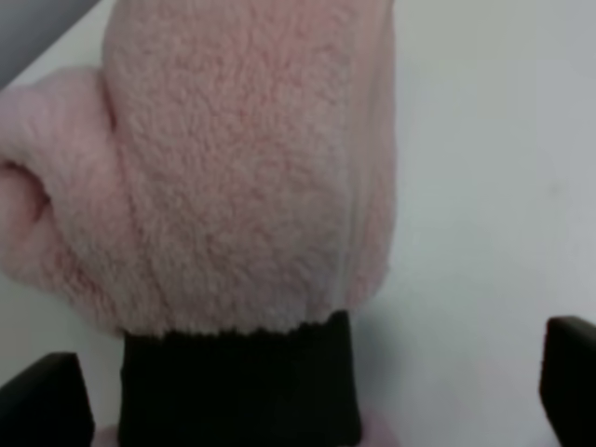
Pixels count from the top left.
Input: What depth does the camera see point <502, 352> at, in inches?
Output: Around 6.3in.
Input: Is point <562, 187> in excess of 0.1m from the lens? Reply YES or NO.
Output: YES.
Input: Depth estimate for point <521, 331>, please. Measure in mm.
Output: Around 161mm.
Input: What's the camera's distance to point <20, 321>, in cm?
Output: Around 17.0cm.
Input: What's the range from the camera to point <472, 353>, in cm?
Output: Around 16.0cm.
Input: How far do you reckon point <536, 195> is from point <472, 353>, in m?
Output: Around 0.050m.
